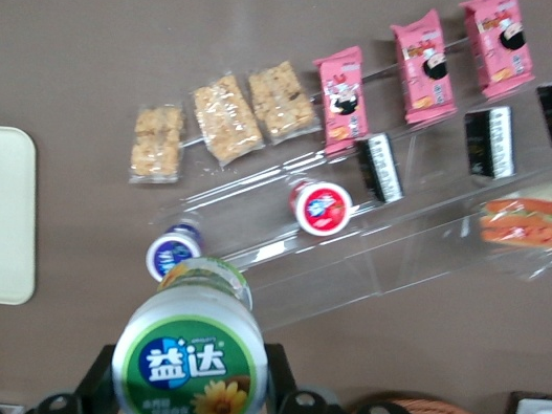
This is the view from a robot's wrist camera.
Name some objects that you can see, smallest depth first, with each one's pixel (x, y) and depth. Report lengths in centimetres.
1. packaged sandwich: [524, 218]; 38.2 cm
2. red white round container: [321, 209]; 41.4 cm
3. black white small box: [377, 164]; 43.1 cm
4. pink snack packet: [428, 95]; 49.1 cm
5. pink snack packet: [346, 121]; 50.0 cm
6. packaged sandwich: [285, 111]; 51.5 cm
7. packaged sandwich: [156, 153]; 53.0 cm
8. packaged sandwich: [229, 129]; 53.2 cm
9. clear plastic display rack: [245, 218]; 58.7 cm

